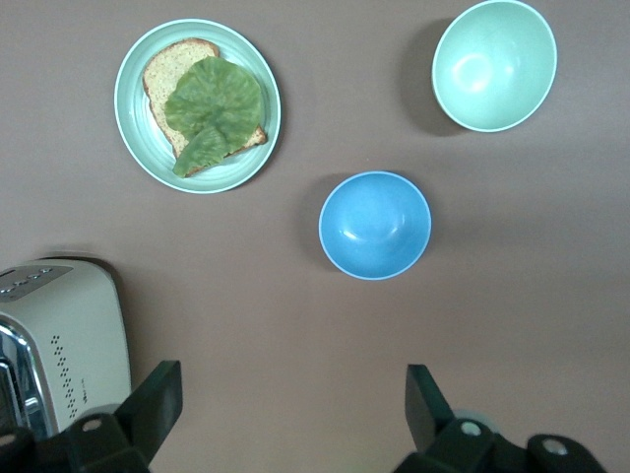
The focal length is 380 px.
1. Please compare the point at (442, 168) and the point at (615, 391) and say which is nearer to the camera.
It's the point at (442, 168).
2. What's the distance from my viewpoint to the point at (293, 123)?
48 centimeters.
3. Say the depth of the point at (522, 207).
Somewhere near 51 centimeters.
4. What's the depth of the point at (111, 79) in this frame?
The depth is 47 centimeters.
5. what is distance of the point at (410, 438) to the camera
Close to 60 centimeters.
